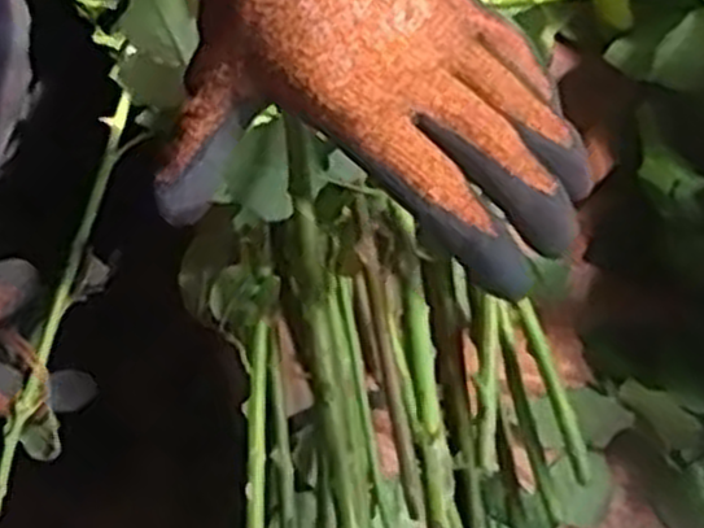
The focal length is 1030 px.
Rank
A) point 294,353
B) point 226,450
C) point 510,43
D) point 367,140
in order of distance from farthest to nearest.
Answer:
point 226,450 > point 294,353 > point 510,43 > point 367,140

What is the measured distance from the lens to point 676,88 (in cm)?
56.5

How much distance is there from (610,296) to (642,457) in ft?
0.300

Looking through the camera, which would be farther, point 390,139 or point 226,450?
point 226,450

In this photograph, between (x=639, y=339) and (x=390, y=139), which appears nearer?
(x=390, y=139)

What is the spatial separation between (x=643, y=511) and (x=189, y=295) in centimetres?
26.3

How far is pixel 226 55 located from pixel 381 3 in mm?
54

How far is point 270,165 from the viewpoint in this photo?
43.6 centimetres

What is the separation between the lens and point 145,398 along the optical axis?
48.48 inches

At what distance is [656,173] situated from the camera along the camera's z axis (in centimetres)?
57.5

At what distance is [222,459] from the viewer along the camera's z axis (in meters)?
1.239

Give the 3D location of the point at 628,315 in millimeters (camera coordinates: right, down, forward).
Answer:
(149, 28, 591)

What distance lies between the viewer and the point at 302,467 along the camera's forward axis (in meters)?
0.523

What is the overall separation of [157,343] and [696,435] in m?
0.843

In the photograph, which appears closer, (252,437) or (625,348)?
(252,437)

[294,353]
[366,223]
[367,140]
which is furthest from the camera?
[294,353]

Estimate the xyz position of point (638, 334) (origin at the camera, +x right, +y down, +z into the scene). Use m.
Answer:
(0.152, 0.037, 0.583)

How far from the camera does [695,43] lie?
55.6cm

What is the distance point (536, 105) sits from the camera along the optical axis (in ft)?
1.257

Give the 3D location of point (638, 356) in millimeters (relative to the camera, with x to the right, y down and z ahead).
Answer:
(150, 49, 575)

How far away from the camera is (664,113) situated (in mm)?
570

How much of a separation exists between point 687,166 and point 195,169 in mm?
306

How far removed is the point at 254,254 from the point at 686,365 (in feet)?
0.767
